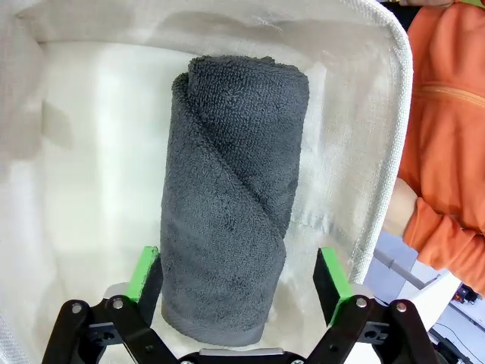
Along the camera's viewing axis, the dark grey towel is 13.2 cm out.
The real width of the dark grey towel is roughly 8.1 cm.
